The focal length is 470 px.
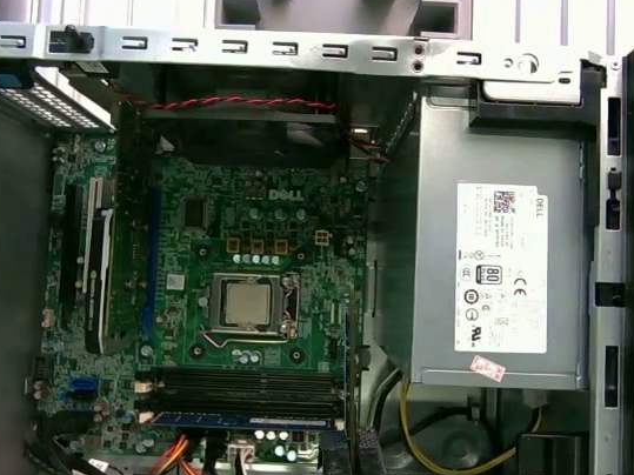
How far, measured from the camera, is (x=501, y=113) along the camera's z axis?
0.211 meters

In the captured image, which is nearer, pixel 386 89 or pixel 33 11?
pixel 386 89

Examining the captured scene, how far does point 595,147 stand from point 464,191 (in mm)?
61

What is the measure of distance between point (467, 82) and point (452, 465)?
283 millimetres

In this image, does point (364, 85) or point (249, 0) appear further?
point (249, 0)

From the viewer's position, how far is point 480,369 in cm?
21.0

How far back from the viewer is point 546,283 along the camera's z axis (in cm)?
21.3

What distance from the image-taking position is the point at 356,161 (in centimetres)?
34.9

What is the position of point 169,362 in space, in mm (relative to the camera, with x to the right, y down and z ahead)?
(-111, 94, 347)

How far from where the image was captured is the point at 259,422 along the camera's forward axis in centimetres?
32.5

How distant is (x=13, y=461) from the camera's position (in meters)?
0.322

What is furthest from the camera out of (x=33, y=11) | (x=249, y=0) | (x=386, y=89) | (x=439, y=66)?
(x=33, y=11)

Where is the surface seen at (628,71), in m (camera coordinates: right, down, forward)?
(0.142, -0.075, 0.212)

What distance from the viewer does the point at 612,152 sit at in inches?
8.30

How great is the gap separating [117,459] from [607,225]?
1.154ft

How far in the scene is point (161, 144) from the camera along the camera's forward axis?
344 millimetres

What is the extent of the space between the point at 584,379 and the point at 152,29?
24.9 cm

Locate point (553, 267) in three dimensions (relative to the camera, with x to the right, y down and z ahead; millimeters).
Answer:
(109, 14, 214)

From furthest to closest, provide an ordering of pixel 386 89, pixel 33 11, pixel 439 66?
pixel 33 11, pixel 386 89, pixel 439 66

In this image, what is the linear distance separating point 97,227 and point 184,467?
0.164m

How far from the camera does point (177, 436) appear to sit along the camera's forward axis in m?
0.338

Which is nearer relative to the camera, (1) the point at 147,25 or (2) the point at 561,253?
(2) the point at 561,253

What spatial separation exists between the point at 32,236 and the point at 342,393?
254 millimetres
